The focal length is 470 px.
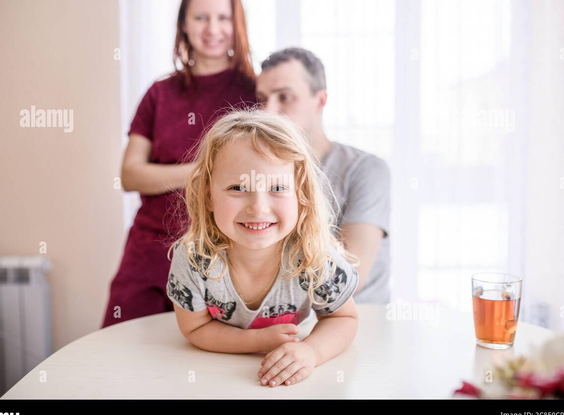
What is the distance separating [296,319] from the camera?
984mm

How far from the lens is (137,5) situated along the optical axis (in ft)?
6.35

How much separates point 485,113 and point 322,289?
1.54 m

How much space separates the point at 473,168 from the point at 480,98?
0.99ft

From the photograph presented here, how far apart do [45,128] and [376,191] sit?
1.43 m

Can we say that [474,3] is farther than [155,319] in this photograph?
Yes

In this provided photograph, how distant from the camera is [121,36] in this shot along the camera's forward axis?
195 centimetres

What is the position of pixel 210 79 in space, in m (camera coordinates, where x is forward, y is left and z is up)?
(1.62, 0.25, 0.44)

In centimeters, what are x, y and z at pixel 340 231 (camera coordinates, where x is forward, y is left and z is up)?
(142, -18, -7)

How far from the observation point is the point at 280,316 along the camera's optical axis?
946 mm

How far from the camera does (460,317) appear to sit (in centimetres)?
102

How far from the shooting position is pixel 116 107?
6.49 ft

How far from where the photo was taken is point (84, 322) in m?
2.07

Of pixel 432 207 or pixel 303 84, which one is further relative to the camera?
pixel 432 207

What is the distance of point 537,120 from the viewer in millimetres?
2098

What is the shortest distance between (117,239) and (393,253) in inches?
48.2

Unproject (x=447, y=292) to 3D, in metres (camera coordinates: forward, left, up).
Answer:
(2.14, -0.74, -0.38)

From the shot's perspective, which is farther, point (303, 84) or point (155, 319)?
point (303, 84)

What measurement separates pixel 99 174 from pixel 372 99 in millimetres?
1218

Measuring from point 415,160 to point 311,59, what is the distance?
721 millimetres

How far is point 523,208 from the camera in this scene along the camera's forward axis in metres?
2.12
